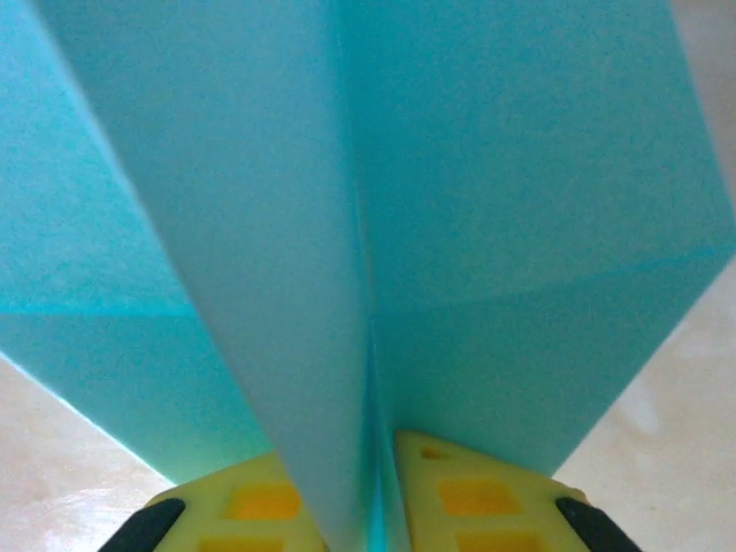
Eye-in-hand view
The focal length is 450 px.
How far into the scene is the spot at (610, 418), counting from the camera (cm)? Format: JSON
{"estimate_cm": 9.2}
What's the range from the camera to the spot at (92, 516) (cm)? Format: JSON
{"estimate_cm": 11.0}
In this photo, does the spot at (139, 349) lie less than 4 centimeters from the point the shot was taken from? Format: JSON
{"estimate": false}
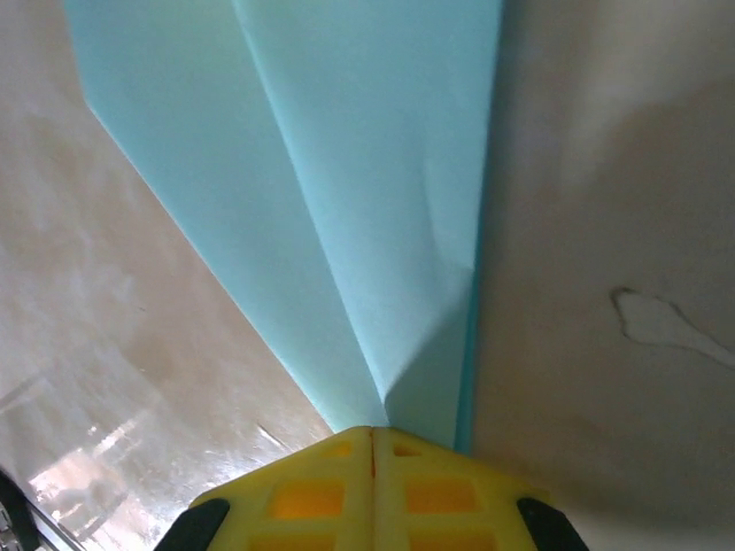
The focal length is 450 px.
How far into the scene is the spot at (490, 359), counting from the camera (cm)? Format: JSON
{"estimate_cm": 7.4}
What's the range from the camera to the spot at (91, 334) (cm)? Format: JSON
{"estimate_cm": 15.5}
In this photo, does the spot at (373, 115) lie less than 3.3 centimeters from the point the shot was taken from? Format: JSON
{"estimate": false}
